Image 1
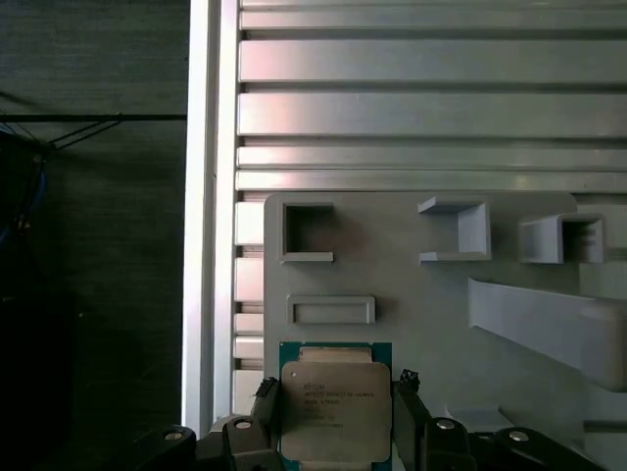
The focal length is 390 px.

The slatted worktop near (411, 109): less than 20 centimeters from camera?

no

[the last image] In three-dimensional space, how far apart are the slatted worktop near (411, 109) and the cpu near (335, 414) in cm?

21.5 centimeters

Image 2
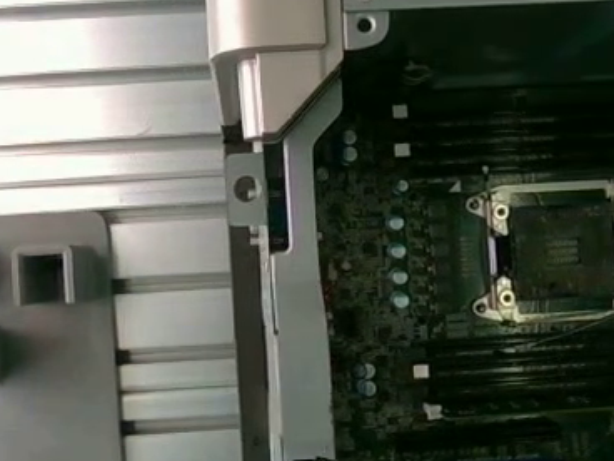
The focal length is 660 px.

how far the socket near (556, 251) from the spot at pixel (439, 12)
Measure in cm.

19.2 centimeters

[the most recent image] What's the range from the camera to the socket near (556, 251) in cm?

36.7 centimeters

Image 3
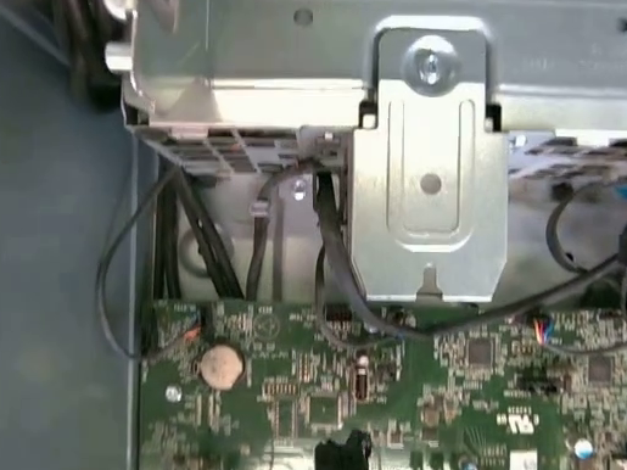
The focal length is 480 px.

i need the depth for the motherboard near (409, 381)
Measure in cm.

22.7 centimeters

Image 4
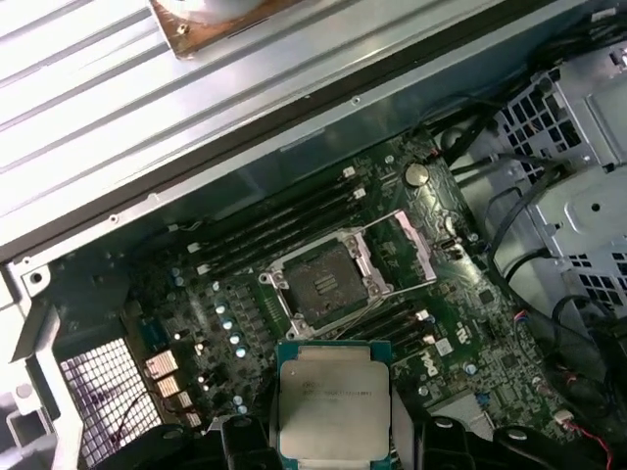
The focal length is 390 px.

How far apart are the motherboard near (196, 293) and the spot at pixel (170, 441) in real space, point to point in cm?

25.3 centimeters

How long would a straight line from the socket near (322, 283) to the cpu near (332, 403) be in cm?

19.2 centimeters

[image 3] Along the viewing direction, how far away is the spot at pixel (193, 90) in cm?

15.3 centimeters

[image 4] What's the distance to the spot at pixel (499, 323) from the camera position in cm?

33.7 centimeters

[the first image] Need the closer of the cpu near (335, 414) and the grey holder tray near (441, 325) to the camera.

the cpu

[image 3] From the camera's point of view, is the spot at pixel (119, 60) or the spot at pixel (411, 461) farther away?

the spot at pixel (411, 461)

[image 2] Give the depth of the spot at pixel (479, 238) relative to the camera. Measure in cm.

36.4 centimeters

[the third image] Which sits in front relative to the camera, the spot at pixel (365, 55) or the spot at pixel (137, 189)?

the spot at pixel (365, 55)

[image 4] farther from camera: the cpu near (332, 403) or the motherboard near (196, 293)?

the motherboard

